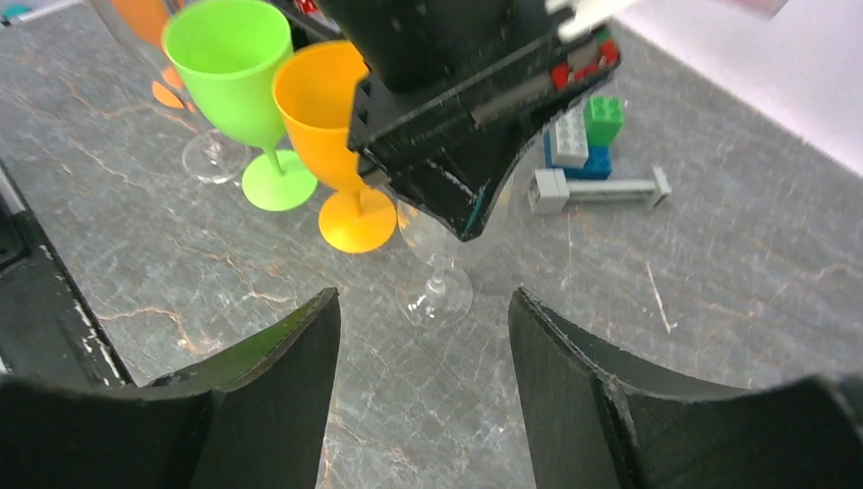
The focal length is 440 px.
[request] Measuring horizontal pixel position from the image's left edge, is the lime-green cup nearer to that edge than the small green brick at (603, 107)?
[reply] yes
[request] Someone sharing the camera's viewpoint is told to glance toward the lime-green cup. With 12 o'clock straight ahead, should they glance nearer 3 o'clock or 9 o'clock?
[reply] 9 o'clock
